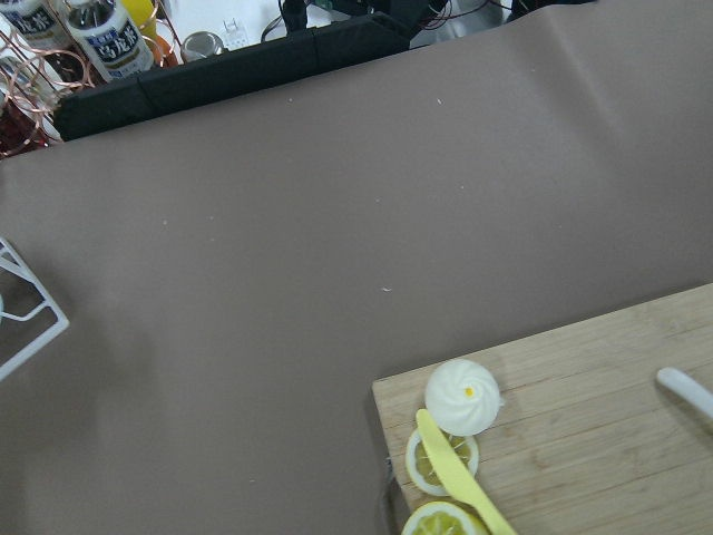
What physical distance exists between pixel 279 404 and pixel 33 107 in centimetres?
52.5

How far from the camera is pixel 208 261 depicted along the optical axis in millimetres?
503

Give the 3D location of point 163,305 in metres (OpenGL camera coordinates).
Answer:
(-0.183, -0.033, -0.489)

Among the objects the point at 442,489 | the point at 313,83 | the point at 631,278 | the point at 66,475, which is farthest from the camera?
the point at 313,83

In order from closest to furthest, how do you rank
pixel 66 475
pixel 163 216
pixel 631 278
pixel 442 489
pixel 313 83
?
1. pixel 442 489
2. pixel 66 475
3. pixel 631 278
4. pixel 163 216
5. pixel 313 83

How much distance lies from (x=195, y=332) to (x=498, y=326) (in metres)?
0.277

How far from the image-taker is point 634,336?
448 mm

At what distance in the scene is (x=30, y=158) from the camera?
55.2 centimetres

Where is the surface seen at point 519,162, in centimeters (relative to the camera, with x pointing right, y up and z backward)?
(16.5, 11.0, -52.7)

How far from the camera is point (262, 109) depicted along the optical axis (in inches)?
22.11

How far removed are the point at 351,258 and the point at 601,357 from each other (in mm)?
237

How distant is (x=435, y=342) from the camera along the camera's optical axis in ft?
1.531

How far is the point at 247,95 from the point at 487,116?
260 millimetres

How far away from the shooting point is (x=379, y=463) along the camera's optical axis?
0.433 m

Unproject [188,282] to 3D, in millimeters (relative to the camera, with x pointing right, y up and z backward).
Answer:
(-161, -11, -496)

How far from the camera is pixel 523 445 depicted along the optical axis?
42.0 centimetres

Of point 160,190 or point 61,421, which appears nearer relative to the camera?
point 61,421

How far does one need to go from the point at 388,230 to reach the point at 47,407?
0.349 meters

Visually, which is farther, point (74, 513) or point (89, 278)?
point (89, 278)

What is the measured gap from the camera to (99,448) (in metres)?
0.445

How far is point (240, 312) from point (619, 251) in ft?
1.189

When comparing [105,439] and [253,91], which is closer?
[105,439]

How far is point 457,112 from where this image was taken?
0.551 m
